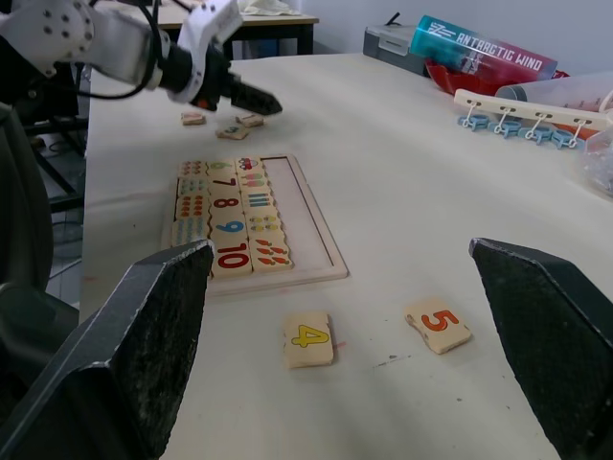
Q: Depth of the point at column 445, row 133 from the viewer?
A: 47.7 cm
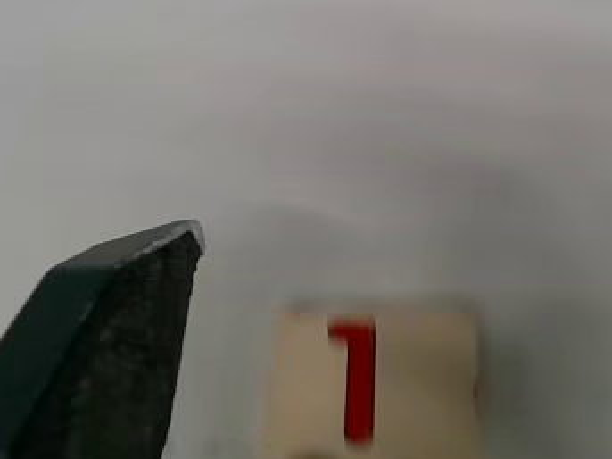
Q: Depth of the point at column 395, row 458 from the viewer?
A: 11.4 cm
